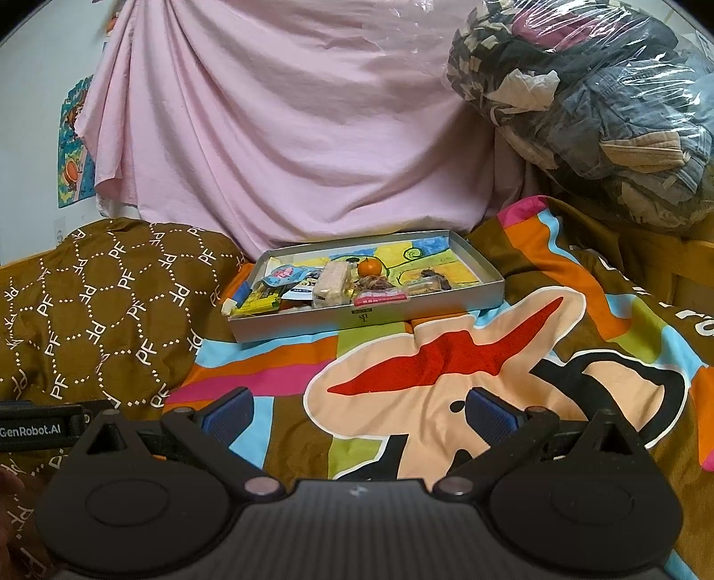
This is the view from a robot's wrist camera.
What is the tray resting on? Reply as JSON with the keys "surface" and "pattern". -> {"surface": "cloth", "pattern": "multicoloured cartoon print"}
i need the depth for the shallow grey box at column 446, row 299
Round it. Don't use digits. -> Thirty-eight centimetres.
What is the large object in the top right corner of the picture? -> It is a clear plastic bag stuffed with what looks like clothes or fabric.
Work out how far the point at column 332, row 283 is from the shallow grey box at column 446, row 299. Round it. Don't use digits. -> Fourteen centimetres.
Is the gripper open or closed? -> Open.
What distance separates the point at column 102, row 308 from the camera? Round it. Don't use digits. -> Thirty-six centimetres.
